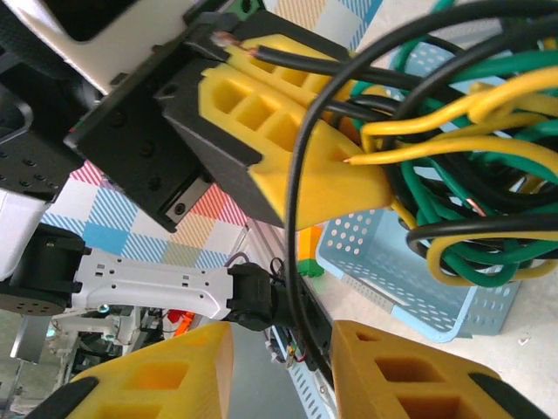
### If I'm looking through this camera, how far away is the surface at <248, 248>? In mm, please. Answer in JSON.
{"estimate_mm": 799}

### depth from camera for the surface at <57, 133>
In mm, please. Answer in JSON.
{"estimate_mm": 197}

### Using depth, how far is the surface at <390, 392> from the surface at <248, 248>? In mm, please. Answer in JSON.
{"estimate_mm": 747}

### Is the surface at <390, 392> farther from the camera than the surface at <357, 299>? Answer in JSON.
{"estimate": false}

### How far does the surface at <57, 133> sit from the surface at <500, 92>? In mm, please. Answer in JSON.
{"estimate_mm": 218}

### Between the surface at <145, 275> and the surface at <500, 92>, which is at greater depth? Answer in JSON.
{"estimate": "surface at <145, 275>"}

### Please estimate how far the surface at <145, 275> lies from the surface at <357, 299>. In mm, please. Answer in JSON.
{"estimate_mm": 288}

